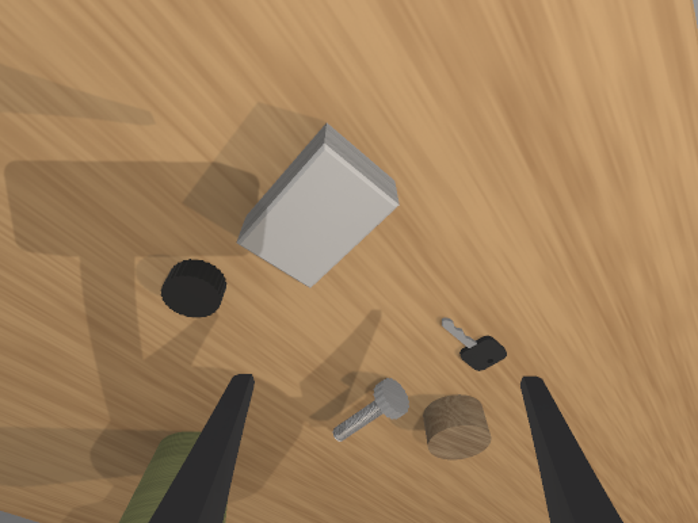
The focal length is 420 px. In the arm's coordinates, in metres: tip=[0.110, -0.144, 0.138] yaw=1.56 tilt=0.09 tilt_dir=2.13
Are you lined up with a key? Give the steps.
Key: pixel (477, 348)
Where the gripper would land: (373, 223)
Error right in the picture ≈ 0.061 m
Error up in the picture ≈ -0.103 m
Picture right, in the arm's axes = (cos(yaw), sin(yaw)) = (cos(1.56), sin(1.56)) = (0.011, 1.000)
Picture up, in the arm's axes = (-sin(yaw), cos(yaw)) = (-1.000, 0.011)
Move = error right × picture right + error up × picture up = 0.061 × (0.011, 1.000) + (-0.103) × (-1.000, 0.011) = (0.104, 0.060) m
New position = tip + move = (0.110, -0.144) + (0.104, 0.060) = (0.214, -0.084) m
Length of the move = √(0.104² + 0.060²) = 0.120 m
Lined up (within 0.02 m)? 0.120 ≥ 0.02, so no
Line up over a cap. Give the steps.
Cap: pixel (194, 289)
Where the gripper would land: (373, 223)
Error right in the picture ≈ -0.085 m
Error up in the picture ≈ -0.039 m
Picture right, in the arm's axes = (cos(yaw), sin(yaw)) = (cos(1.56), sin(1.56)) = (0.011, 1.000)
Picture up, in the arm's axes = (-sin(yaw), cos(yaw)) = (-1.000, 0.011)
Move = error right × picture right + error up × picture up = -0.085 × (0.011, 1.000) + (-0.039) × (-1.000, 0.011) = (0.038, -0.085) m
New position = tip + move = (0.110, -0.144) + (0.038, -0.085) = (0.148, -0.229) m
Length of the move = √(0.038² + (-0.085)²) = 0.093 m
Lined up before the move (within 0.02 m)? 0.093 ≥ 0.02, so no
